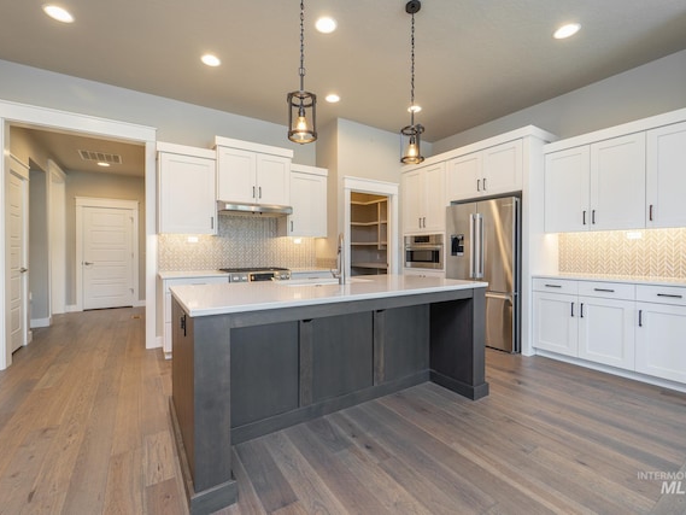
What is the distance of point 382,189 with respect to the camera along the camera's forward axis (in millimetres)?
5063

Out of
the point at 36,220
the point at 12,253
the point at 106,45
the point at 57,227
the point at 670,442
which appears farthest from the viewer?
the point at 57,227

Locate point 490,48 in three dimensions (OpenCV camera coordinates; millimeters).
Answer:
(1373, -1947, 3109)

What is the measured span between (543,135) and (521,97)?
64 centimetres

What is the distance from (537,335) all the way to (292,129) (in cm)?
341

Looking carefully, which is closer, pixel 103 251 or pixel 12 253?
pixel 12 253

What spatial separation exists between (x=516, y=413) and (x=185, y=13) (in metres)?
3.97

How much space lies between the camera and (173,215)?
3855mm

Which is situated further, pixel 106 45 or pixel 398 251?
pixel 398 251

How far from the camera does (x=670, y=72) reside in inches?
128

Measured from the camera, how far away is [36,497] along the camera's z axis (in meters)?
1.55

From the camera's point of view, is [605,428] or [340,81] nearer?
[605,428]

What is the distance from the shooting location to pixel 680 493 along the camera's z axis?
160 cm

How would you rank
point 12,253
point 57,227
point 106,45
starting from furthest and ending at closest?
point 57,227 → point 12,253 → point 106,45

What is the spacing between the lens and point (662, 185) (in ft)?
9.74

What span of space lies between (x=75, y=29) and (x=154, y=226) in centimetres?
198

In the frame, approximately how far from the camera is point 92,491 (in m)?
1.60

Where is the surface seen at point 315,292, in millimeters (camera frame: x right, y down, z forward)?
(-175, 220, 2074)

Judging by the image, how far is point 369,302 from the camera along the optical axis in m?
2.10

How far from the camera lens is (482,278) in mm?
4089

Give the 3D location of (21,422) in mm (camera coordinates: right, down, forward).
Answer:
(-2197, 1128, 2229)

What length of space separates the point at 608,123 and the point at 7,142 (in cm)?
641

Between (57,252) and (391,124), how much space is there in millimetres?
6514
